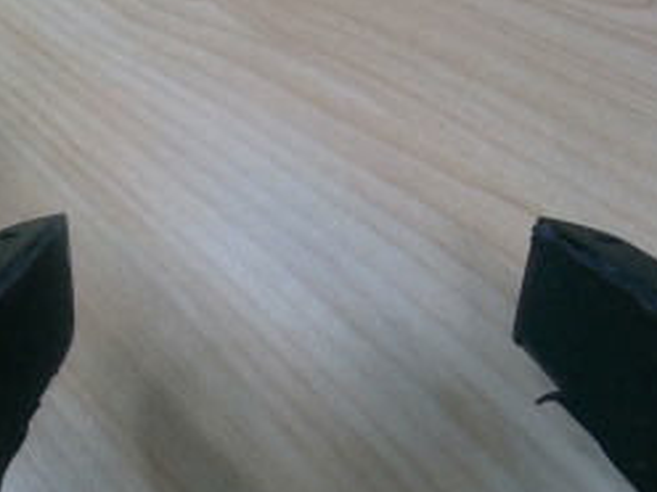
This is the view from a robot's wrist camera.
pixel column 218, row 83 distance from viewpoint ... 16.5 centimetres
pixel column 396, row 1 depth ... 18.9 centimetres
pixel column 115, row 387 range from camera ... 11.6 centimetres
